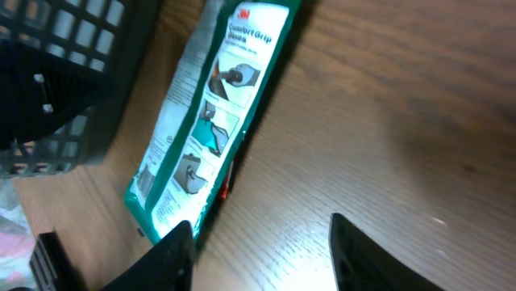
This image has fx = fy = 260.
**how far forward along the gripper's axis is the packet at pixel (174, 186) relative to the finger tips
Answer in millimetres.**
147

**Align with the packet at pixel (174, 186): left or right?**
left

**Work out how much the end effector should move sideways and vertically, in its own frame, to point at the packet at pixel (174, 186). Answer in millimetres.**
left 82, then down 75

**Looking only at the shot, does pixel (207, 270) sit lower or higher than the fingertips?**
lower

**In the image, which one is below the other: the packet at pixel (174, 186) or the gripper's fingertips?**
the gripper's fingertips

